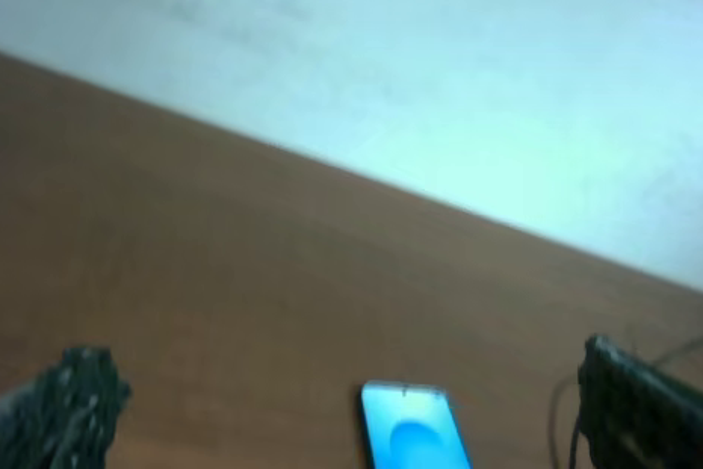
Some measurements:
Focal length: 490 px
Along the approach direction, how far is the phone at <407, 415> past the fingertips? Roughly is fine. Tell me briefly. Roughly 7 inches ahead of the tips.
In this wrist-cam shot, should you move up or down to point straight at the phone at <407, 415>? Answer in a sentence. The answer is down.
